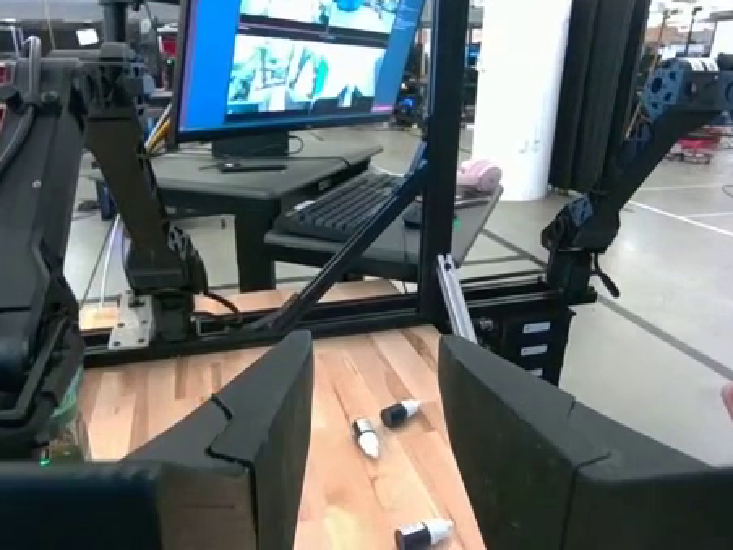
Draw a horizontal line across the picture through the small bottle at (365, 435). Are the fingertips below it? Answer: No.
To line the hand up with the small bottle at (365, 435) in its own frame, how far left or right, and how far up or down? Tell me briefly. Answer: It's 2.5cm to the right and 28.3cm down.
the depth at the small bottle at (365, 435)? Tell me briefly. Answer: About 52.0cm.
